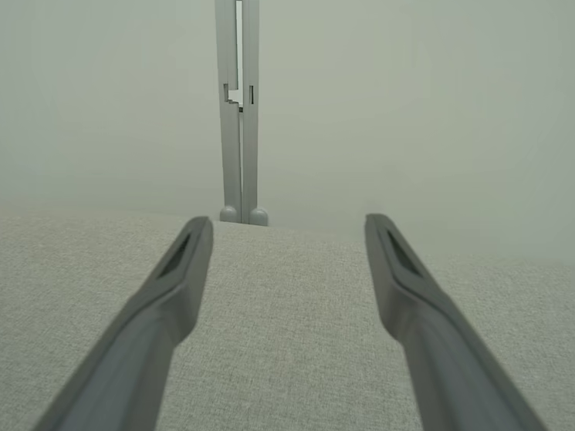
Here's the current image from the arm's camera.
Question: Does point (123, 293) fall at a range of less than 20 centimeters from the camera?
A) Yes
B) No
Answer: B

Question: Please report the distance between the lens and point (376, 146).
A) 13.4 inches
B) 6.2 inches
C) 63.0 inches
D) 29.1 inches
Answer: D

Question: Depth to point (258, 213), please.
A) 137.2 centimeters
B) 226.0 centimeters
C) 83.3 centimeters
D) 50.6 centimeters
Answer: C

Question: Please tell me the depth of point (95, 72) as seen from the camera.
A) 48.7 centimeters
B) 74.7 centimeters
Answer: B

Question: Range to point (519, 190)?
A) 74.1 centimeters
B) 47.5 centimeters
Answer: A

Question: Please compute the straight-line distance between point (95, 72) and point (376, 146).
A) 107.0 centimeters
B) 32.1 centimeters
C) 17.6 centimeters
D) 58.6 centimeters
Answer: D

